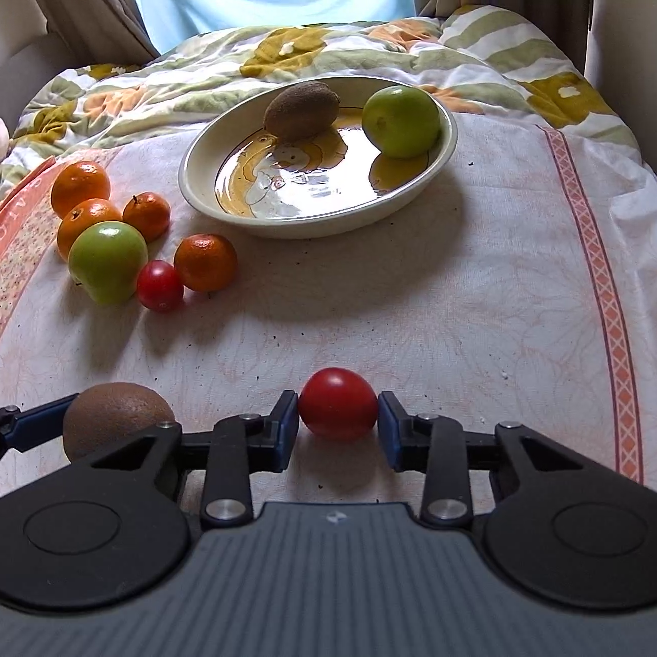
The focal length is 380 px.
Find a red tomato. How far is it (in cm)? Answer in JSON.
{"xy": [338, 405], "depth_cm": 13.2}
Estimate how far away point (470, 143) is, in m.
0.269
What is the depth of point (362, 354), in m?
0.187
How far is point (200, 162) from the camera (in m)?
0.265
